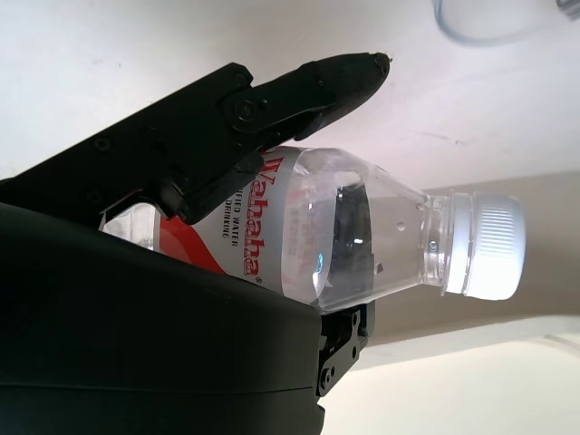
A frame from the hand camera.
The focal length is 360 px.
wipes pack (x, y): Not in this picture
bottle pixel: column 344, row 230
